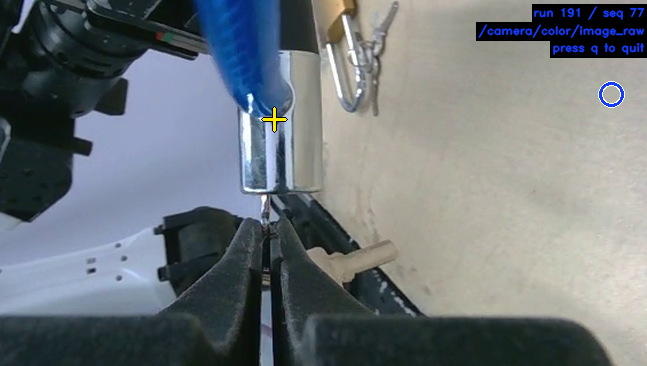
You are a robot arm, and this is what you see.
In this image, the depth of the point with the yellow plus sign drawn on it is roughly 13.6 cm.
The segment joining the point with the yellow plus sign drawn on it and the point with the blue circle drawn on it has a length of 12.7 cm.
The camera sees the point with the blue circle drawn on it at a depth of 18.7 cm.
